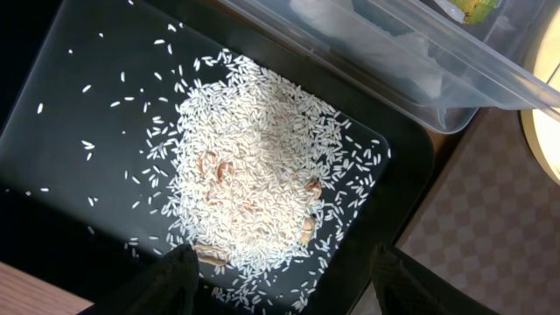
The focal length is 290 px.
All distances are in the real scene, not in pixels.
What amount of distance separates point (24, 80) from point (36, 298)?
0.517ft

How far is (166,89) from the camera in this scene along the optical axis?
0.637 feet

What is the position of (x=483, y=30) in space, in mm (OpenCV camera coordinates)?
(144, -92, 202)

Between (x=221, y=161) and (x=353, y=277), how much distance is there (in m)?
0.13

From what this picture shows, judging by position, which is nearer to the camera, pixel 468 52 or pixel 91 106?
pixel 468 52

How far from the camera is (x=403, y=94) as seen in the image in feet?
0.66

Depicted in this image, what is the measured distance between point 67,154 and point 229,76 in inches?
4.94

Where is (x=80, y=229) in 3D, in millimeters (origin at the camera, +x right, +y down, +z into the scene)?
(-144, 51, 202)

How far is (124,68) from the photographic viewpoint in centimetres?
19.2

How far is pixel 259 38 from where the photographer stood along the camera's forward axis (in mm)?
188

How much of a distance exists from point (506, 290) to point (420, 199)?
103 mm

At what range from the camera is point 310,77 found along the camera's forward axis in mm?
195

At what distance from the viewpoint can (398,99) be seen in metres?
0.20

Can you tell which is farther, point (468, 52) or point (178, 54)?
point (178, 54)

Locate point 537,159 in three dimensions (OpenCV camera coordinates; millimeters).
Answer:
(192, 1, 211)

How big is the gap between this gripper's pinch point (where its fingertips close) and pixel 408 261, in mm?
40

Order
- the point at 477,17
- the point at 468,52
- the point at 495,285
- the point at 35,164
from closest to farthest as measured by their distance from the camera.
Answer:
the point at 468,52, the point at 477,17, the point at 35,164, the point at 495,285

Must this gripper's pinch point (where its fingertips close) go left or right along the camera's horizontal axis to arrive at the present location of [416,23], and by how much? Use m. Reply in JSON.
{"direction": "right", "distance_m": 0.051}

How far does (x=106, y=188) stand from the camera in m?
0.20

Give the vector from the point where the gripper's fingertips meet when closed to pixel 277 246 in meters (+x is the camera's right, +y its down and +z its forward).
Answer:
(-0.002, 0.031, 0.113)

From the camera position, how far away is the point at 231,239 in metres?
0.20

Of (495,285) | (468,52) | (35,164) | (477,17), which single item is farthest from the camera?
(495,285)

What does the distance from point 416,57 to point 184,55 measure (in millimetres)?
152

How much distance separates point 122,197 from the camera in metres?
0.20

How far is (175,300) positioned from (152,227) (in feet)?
0.44

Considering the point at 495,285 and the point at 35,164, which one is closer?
the point at 35,164

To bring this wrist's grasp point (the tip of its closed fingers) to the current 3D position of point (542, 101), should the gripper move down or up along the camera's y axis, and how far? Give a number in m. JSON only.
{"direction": "up", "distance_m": 0.055}
